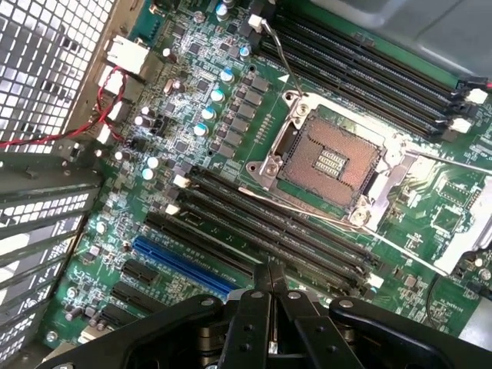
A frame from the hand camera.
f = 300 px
Provide the 3D position vector of the square metal processor socket in the camera's frame, axes x right, y up, z backward, in millimeters.
(60, 18, -213)
